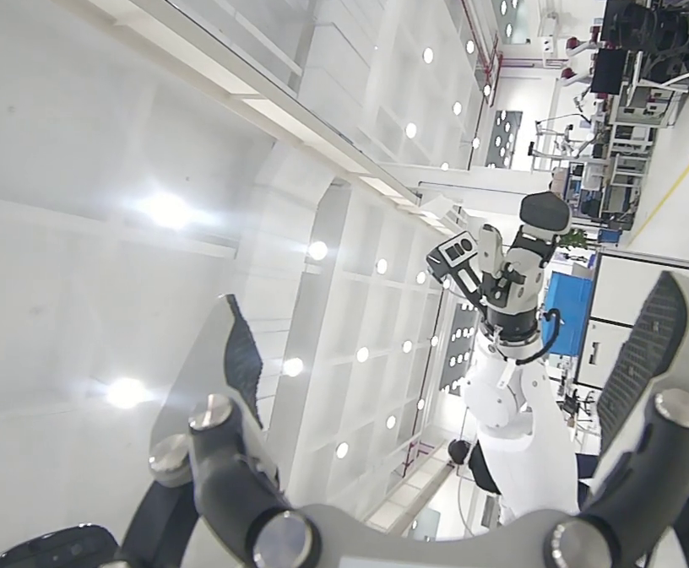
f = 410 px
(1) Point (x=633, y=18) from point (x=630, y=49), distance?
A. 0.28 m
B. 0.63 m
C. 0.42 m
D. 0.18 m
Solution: A. 0.28 m
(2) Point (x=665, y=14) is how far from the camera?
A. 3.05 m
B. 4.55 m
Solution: A. 3.05 m
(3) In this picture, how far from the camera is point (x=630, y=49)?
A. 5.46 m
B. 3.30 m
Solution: B. 3.30 m
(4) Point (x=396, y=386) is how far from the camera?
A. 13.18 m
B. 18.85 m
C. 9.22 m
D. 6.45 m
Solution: D. 6.45 m
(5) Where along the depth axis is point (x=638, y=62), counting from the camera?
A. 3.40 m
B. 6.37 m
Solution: A. 3.40 m
